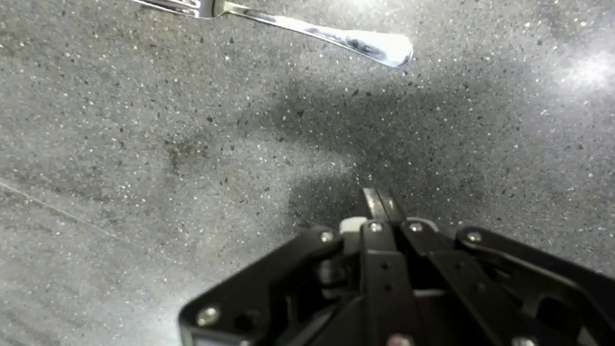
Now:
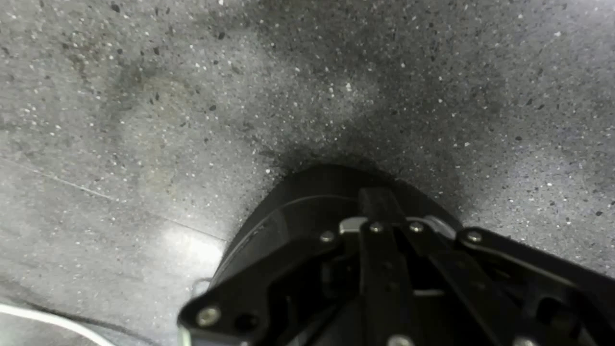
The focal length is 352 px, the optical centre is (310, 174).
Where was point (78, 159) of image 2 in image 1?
[152, 226]
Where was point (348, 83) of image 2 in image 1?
[369, 174]
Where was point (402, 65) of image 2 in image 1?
[409, 163]
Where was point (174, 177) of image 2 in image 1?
[227, 243]
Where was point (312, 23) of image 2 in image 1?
[345, 133]
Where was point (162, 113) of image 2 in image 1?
[227, 191]
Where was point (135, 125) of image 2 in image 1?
[205, 200]
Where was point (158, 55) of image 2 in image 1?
[233, 151]
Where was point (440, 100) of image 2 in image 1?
[437, 188]
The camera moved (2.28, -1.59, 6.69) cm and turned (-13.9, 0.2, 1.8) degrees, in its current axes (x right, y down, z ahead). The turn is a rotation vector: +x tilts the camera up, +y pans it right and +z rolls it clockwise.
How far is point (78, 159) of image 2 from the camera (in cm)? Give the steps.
Match in image 1: (152, 226)
Lens distortion: small
With the camera's turn undone = (152, 226) rotated by (13.9, -0.2, -1.8) degrees = (152, 145)
Shift in x = 152 - 78 = 74 px
Pixels from centre = 152 - 310 = -158 px
Depth = (focal length * move right - pixels from centre * move ahead) / shift = (352 * 2.28 - (-158) * 6.69) / 74 = (802.56 - (-1057.02)) / 74 = 1859.58 / 74 = 25.1 cm
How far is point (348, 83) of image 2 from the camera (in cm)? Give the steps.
Match in image 1: (369, 174)
Lens distortion: small
With the camera's turn undone = (369, 174) rotated by (13.9, -0.2, -1.8) degrees = (368, 85)
Shift in x = 368 - 348 = 20 px
Pixels from centre = 368 - 310 = 58 px
Depth = (focal length * move right - pixels from centre * move ahead) / shift = (352 * 2.28 - 58 * 6.69) / 20 = (802.56 - 388.02) / 20 = 414.54 / 20 = 20.7 cm
